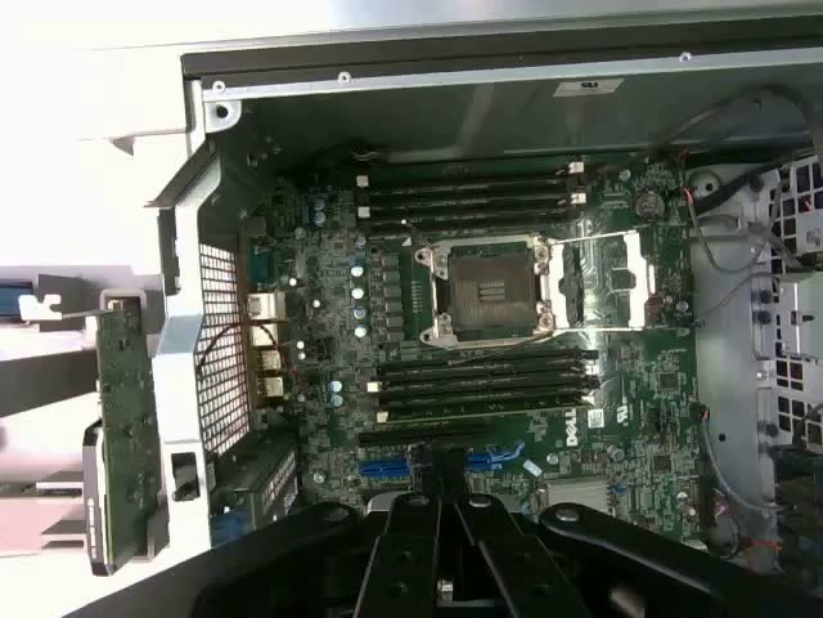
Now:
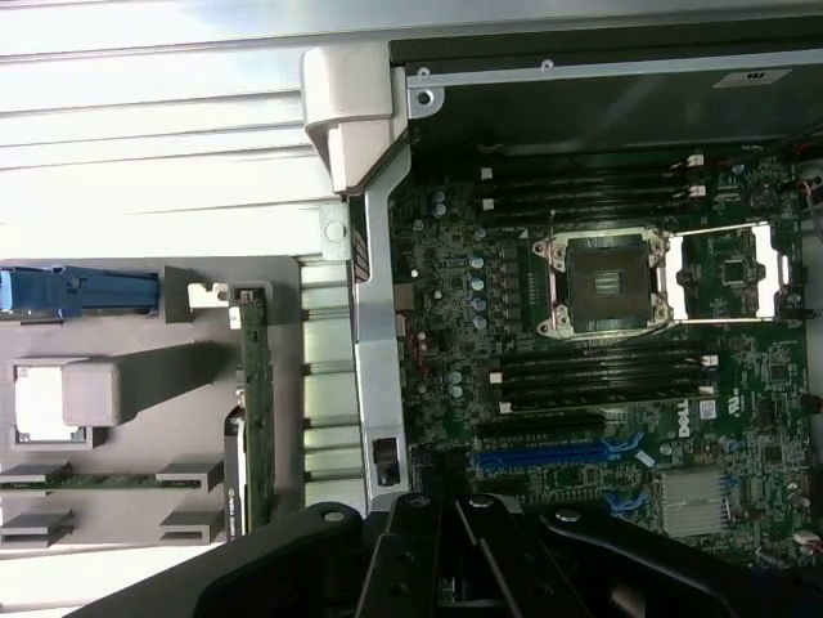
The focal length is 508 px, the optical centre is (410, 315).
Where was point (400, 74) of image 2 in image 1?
[196, 87]
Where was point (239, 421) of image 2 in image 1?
[100, 431]
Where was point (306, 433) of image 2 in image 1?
hidden
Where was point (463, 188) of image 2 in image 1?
[345, 196]
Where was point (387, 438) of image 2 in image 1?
[185, 452]
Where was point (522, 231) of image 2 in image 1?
[405, 238]
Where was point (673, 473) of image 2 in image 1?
[558, 482]
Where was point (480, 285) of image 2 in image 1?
[360, 293]
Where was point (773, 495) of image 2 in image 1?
[662, 504]
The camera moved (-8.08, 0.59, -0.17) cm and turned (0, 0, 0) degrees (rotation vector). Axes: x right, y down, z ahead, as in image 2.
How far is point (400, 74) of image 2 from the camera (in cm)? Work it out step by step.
Same point in image 1: (196, 87)
Lens distortion: small
Corrected for the turn = (196, 87) rotated by (0, 0, 0) degrees = (196, 87)
Disparity in x = 196 - 400 = -204 px
Pixels from centre = 196 - 410 = -214 px
Depth = (focal length * move right - pixels from centre * move ahead) / disparity = (508 * (-8.08) - (-214) * (-0.17)) / (-204) = (-4104.64 - 36.38) / (-204) = -4141.02 / (-204) = 20.3 cm
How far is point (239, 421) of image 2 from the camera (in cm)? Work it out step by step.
Same point in image 1: (100, 431)
Lens distortion: small
Corrected for the turn = (100, 431) rotated by (0, 0, 0) degrees = (100, 431)
Disparity in x = 100 - 239 = -139 px
Pixels from centre = 100 - 410 = -310 px
Depth = (focal length * move right - pixels from centre * move ahead) / disparity = (508 * (-8.08) - (-310) * (-0.17)) / (-139) = (-4104.64 - 52.7) / (-139) = -4157.34 / (-139) = 29.9 cm
